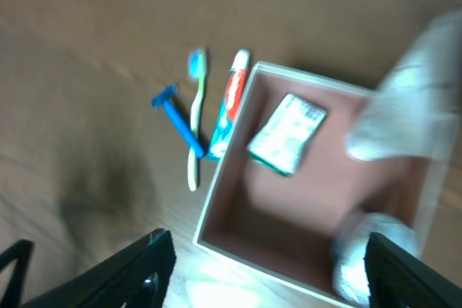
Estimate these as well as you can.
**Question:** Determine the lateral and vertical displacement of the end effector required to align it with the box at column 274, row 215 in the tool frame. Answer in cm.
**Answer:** 1 centimeter to the right, 15 centimeters down

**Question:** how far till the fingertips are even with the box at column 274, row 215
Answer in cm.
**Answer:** 21 centimeters

